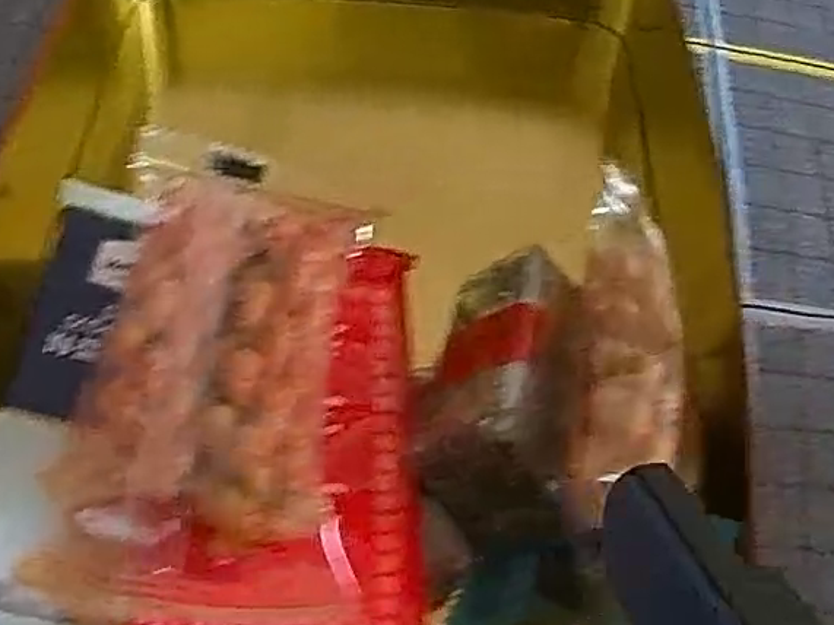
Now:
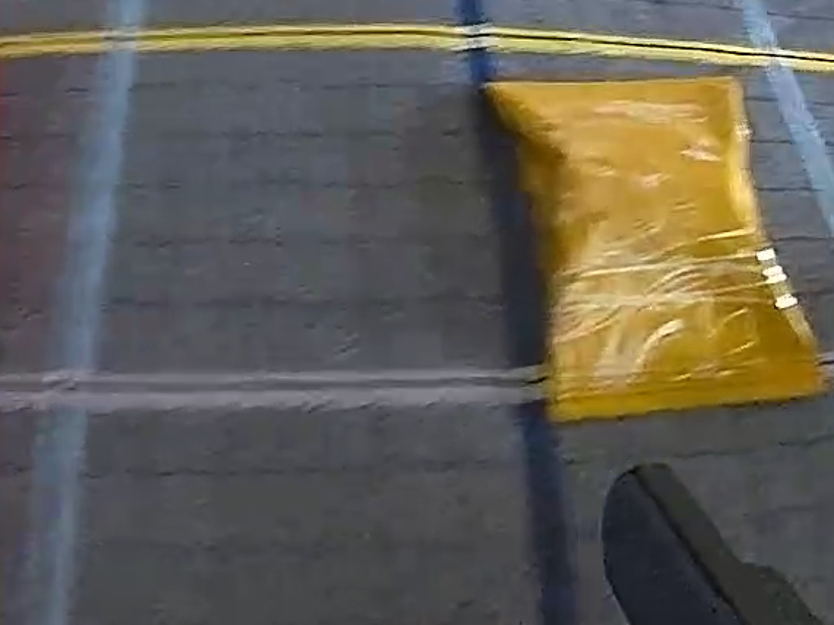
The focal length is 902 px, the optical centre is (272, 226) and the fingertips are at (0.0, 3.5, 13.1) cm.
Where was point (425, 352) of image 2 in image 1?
out of view
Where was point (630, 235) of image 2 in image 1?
out of view
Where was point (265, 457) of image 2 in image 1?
out of view
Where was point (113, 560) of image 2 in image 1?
[783, 434]
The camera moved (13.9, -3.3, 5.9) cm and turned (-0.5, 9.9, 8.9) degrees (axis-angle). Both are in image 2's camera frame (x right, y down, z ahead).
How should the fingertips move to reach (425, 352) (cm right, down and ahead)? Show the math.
Match in image 1: out of view, so can't triangulate
Depth ≈ 20.1 cm
Right of the camera = (x − centre x) × depth ÷ focal length = (425 − 272) × 20.1 ÷ 902 = 3.4 cm
Down from the camera = (y − centre y) × depth ÷ focal length = (352 − 226) × 20.1 ÷ 902 = 2.8 cm
Offset = (right, down, depth) − fingertips = (3.4, 2.8, 20.1) − (0.0, 3.5, 13.1) = (3.4, -0.7, 7.0) cm
Between the fingers? no
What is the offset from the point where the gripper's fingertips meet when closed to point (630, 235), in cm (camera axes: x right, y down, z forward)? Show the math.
Match in image 1: out of view, so can't triangulate
Depth ≈ 19.9 cm
Right of the camera ≈ 8.4 cm
Down from the camera ≈ 0.2 cm
Offset = (right, down, depth) − fingertips = (8.4, 0.2, 19.9) − (0.0, 3.5, 13.1) = (8.4, -3.3, 6.8) cm
Between the fingers? no
